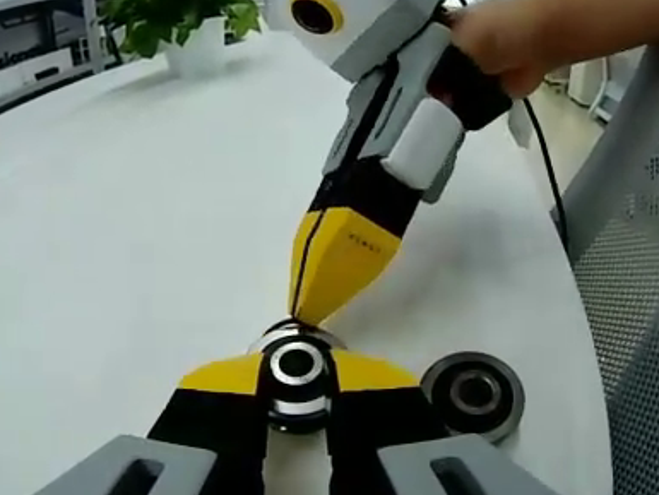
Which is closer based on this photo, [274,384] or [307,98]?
[274,384]

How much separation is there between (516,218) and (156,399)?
243 millimetres

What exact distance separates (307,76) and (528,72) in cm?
51.6

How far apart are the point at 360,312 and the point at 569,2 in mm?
204

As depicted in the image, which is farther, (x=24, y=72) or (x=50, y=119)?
(x=24, y=72)

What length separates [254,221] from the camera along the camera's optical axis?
238mm

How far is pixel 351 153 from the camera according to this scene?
16.5 centimetres

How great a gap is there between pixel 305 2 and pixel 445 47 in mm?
68

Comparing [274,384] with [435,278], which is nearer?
[274,384]

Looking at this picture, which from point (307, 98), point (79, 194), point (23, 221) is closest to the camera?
point (23, 221)

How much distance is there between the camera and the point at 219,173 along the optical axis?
29.7 centimetres

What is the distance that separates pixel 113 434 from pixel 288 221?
16.7 centimetres

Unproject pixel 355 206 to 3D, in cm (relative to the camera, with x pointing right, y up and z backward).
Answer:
(0.9, 1.5, -13.0)

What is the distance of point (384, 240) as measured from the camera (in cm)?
13.1

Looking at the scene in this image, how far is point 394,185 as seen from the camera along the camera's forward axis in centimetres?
13.0

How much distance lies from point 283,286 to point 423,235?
0.094 meters

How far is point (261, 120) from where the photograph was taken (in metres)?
0.408

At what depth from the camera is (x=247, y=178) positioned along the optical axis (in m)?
0.287

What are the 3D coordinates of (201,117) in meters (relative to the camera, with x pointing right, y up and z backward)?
(-0.169, 0.167, -0.430)

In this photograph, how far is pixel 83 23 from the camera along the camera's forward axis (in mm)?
1888

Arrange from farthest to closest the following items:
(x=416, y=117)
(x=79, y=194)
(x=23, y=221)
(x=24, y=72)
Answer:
(x=24, y=72) → (x=79, y=194) → (x=23, y=221) → (x=416, y=117)

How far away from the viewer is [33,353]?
139 mm

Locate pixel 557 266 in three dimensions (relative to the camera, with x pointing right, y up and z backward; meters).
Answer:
(0.140, -0.017, -0.193)
